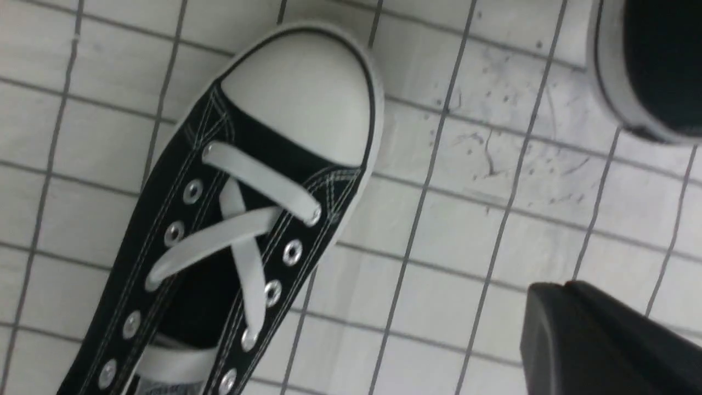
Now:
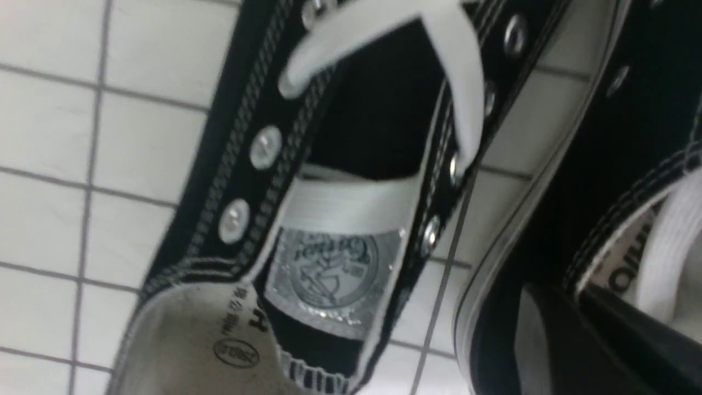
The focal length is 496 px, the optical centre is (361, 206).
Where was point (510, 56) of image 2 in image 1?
[289, 264]
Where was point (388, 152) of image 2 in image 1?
[203, 330]
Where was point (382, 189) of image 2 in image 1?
[196, 355]
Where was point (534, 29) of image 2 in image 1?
[307, 244]
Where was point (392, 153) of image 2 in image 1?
[205, 330]
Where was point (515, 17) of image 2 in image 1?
[292, 241]
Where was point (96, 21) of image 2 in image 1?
[33, 206]
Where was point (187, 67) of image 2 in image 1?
[99, 240]
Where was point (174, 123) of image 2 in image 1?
[86, 279]
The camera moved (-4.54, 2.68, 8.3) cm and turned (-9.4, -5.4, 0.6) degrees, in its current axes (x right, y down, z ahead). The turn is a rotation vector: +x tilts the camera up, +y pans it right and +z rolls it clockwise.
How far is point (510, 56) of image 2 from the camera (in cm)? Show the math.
In image 1: (289, 264)
Lens distortion: small
Corrected for the turn = (289, 264) rotated by (9.4, 5.4, -0.6) degrees = (337, 183)
Disparity in x = 337 - 510 = -173 px
Pixels from centre = 337 - 361 = -24 px
Depth = (focal length * move right - pixels from centre * move ahead) / disparity = (496 * (-4.54) - (-24) * 8.3) / (-173) = (-2251.84 - (-199.2)) / (-173) = -2052.64 / (-173) = 11.9 cm
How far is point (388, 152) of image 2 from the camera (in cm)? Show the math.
In image 1: (203, 330)
Lens distortion: small
Corrected for the turn = (203, 330) rotated by (9.4, 5.4, -0.6) degrees = (257, 246)
Disparity in x = 257 - 388 = -131 px
Pixels from centre = 257 - 361 = -104 px
Depth = (focal length * move right - pixels from centre * move ahead) / disparity = (496 * (-4.54) - (-104) * 8.3) / (-131) = (-2251.84 - (-863.2)) / (-131) = -1388.64 / (-131) = 10.6 cm
